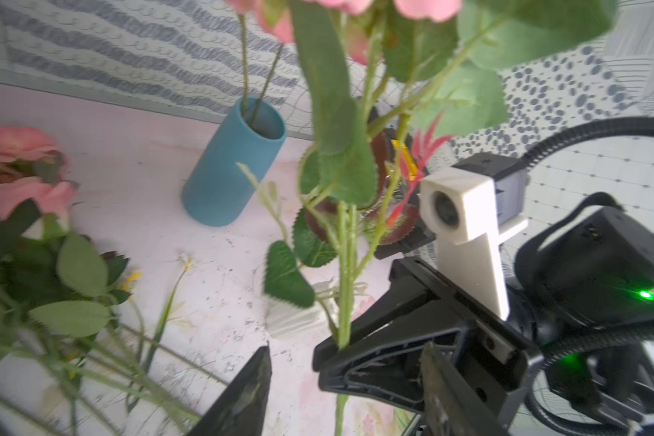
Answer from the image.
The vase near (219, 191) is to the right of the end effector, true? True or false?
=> false
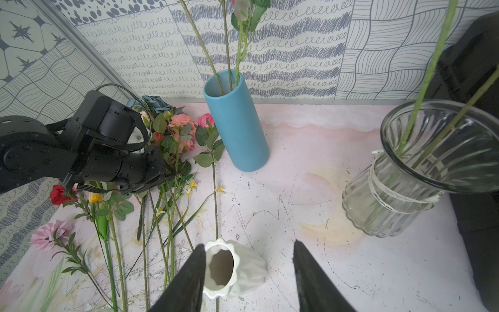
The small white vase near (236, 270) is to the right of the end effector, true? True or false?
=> false
